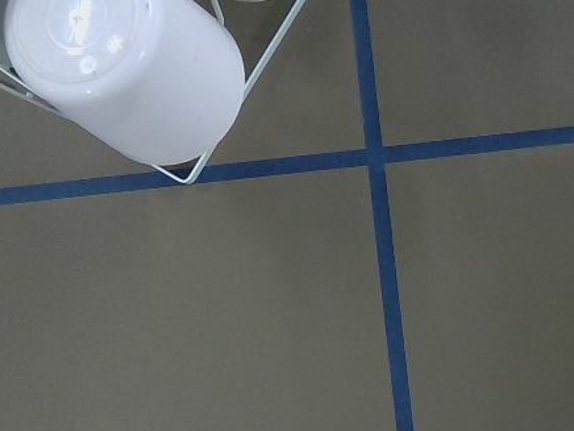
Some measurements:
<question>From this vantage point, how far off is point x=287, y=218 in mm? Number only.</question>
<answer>363</answer>
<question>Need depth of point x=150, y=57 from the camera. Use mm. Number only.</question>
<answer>206</answer>
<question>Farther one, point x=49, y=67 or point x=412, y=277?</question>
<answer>point x=412, y=277</answer>
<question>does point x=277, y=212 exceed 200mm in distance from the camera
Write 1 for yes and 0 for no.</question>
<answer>1</answer>
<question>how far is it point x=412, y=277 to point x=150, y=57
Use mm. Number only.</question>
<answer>214</answer>
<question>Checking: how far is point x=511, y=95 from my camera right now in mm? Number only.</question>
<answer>358</answer>
